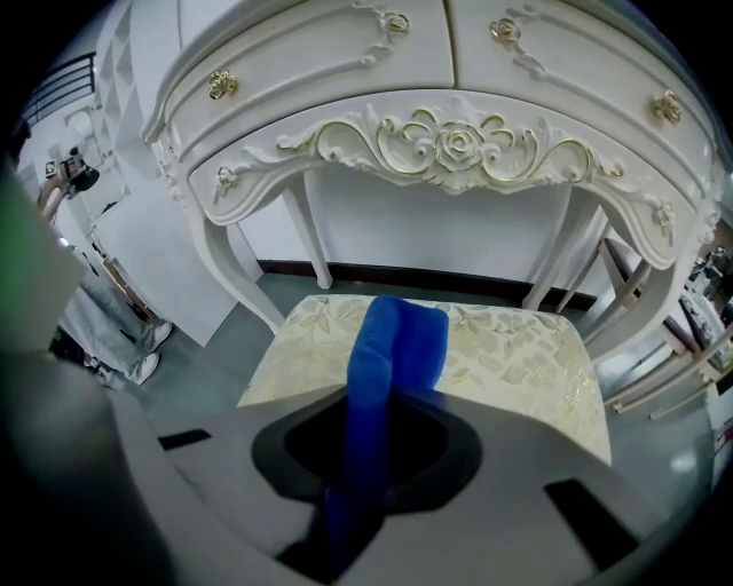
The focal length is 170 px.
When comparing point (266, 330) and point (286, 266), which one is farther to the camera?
point (286, 266)

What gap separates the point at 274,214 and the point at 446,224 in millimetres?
739

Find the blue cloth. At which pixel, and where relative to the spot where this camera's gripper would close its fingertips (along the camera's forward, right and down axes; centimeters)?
(395,345), offset (0.2, 2.4, -2.2)

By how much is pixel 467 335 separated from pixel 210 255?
18.14 inches

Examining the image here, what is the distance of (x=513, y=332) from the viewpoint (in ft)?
0.416

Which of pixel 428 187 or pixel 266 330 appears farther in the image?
pixel 266 330

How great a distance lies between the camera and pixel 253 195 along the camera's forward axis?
0.169 metres

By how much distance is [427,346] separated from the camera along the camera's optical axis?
111mm

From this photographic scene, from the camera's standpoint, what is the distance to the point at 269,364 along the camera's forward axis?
13.7 centimetres

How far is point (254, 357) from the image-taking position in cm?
62.4

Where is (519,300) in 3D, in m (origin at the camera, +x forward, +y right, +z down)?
(0.644, 0.683, 0.016)

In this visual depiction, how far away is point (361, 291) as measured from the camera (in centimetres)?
81.0

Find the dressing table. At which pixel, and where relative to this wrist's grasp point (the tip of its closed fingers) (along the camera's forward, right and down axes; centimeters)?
[458,150], offset (-0.5, 7.6, -16.6)

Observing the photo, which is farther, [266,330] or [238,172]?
[266,330]

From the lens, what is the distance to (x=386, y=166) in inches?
5.18

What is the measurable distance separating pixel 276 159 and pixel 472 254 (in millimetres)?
674

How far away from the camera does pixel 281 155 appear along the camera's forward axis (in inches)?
5.23

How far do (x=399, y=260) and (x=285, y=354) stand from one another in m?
0.642

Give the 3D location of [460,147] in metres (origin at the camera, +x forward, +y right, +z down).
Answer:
(0.099, 0.070, -0.116)
